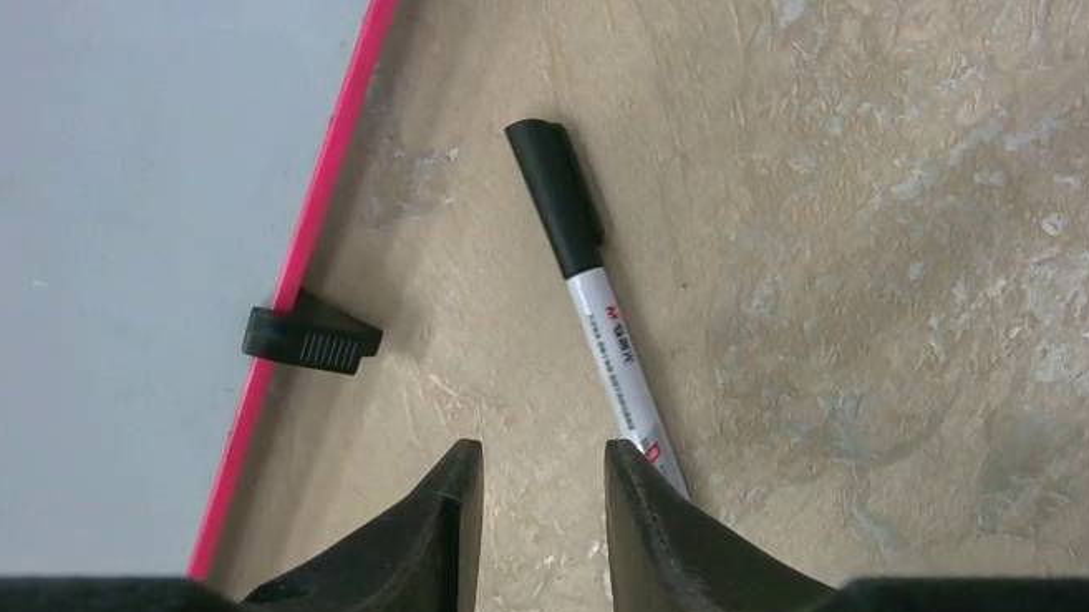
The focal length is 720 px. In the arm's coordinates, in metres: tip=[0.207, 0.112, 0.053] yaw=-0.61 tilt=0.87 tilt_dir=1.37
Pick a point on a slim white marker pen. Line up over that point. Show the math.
Slim white marker pen: at (541, 145)
Going straight down, the gripper lands at: (612, 424)
Gap right in the picture: about -0.018 m
Gap up in the picture: about 0.071 m
Picture right, in the arm's axes = (cos(yaw), sin(yaw)) = (cos(-0.61), sin(-0.61)) = (0.820, -0.573)
Picture up, in the arm's axes = (-sin(yaw), cos(yaw)) = (0.573, 0.820)
Move = gap right * picture right + gap up * picture up = -0.018 * (0.820, -0.573) + 0.071 * (0.573, 0.820) = (0.026, 0.069) m
New position = tip + move = (0.207, 0.112) + (0.026, 0.069) = (0.233, 0.181) m
Distance to move = sqrt(0.026^2 + 0.069^2) = 0.074 m
Already lined up (within 0.02 m)? 0.074 >= 0.02, so no
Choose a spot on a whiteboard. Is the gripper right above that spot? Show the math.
Whiteboard: at (82, 113)
Going straight down, the gripper lands at: (612, 424)
Gap right in the picture: about -0.099 m
Gap up in the picture: about 0.074 m
Picture right, in the arm's axes = (cos(yaw), sin(yaw)) = (cos(-0.61), sin(-0.61)) = (0.820, -0.573)
Picture up, in the arm's axes = (-sin(yaw), cos(yaw)) = (0.573, 0.820)
Move = gap right * picture right + gap up * picture up = -0.099 * (0.820, -0.573) + 0.074 * (0.573, 0.820) = (-0.039, 0.117) m
New position = tip + move = (0.207, 0.112) + (-0.039, 0.117) = (0.168, 0.229) m
Distance to move = sqrt((-0.039)^2 + 0.117^2) = 0.123 m
Lined up (within 0.02 m)? 0.123 >= 0.02, so no
